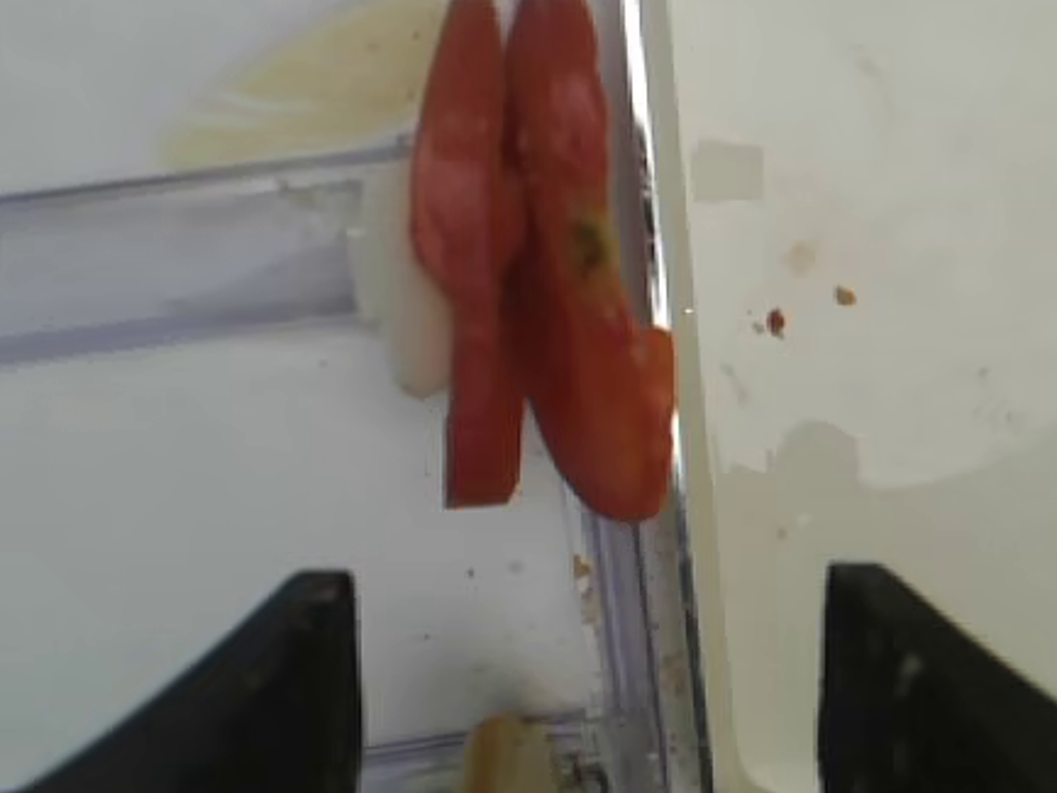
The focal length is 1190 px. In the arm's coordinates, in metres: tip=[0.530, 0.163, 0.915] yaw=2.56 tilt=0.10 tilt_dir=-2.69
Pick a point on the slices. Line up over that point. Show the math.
Slices: at (535, 252)
Where the gripper would land: (559, 402)
Gap right in the picture ≈ -0.003 m
Gap up in the picture ≈ 0.025 m
Picture right, in the arm's axes = (cos(yaw), sin(yaw)) = (cos(2.56), sin(2.56)) = (-0.836, 0.549)
Picture up, in the arm's axes = (-sin(yaw), cos(yaw)) = (-0.549, -0.836)
Move = gap right × picture right + gap up × picture up = -0.003 × (-0.836, 0.549) + 0.025 × (-0.549, -0.836) = (-0.011, -0.023) m
Target = tip + move = (0.530, 0.163) + (-0.011, -0.023) = (0.519, 0.140) m
Distance to move = √((-0.011)² + (-0.023)²) = 0.025 m
Lined up before the move (within 0.02 m)? 0.025 ≥ 0.02, so no
